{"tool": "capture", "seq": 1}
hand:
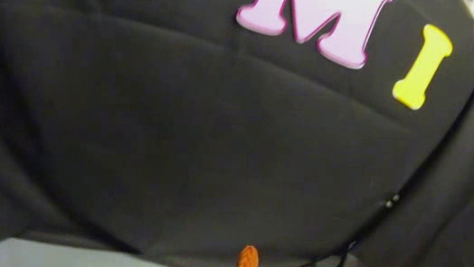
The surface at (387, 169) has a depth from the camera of 888 millimetres.
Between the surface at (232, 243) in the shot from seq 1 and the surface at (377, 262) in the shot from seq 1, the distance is 643 millimetres.
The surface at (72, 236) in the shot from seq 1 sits 872 millimetres from the camera.
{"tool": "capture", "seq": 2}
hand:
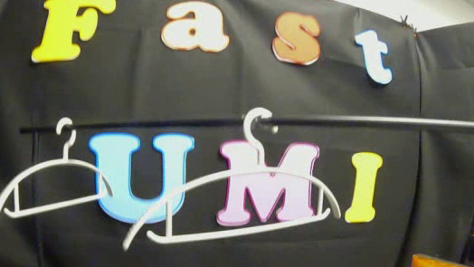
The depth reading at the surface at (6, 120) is 741 millimetres.
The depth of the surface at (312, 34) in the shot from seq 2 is 1063 millimetres.
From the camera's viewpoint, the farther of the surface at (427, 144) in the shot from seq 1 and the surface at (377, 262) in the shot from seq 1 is the surface at (377, 262) in the shot from seq 1.
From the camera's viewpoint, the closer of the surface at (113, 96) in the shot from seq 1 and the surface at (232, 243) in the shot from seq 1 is the surface at (113, 96) in the shot from seq 1.
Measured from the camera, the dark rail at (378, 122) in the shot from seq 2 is 378 millimetres away.
